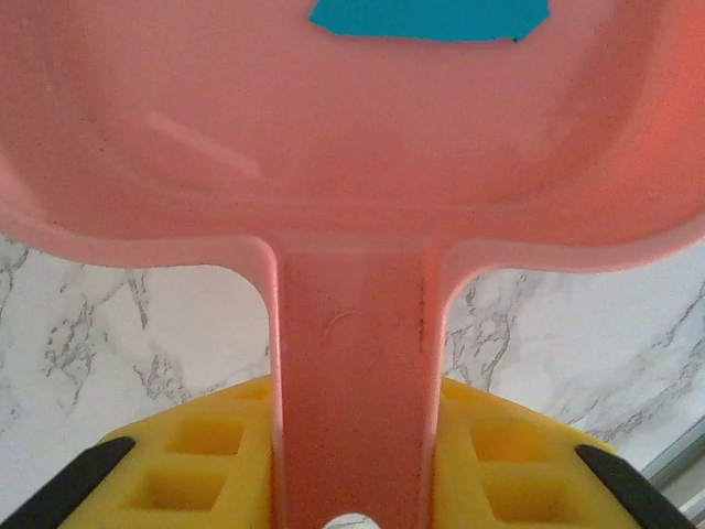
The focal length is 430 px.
Prompt: Could you estimate how far the pink dustpan near (353, 165) is from the camera, in mm?
Response: 91 mm

Prompt: In this image, which is closer: the surface at (397, 139) or the surface at (436, 379)?
Response: the surface at (436, 379)

Prompt: So which is further, the surface at (424, 467) or the surface at (505, 144)?
Response: the surface at (505, 144)

